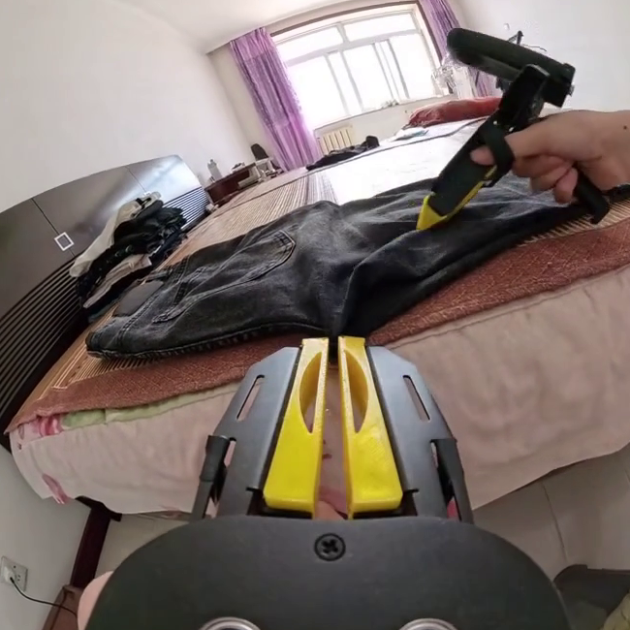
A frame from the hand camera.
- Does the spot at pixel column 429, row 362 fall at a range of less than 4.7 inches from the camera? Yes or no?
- No
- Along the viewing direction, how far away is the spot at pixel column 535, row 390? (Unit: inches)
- 8.3 inches.
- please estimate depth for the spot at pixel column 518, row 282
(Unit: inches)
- 9.7 inches from the camera.
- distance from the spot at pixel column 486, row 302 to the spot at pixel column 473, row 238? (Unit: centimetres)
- Around 10.3 centimetres, point to point.
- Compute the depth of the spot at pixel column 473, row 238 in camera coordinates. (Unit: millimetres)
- Looks like 302 millimetres.
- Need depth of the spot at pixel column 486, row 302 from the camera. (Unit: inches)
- It's 9.7 inches away.
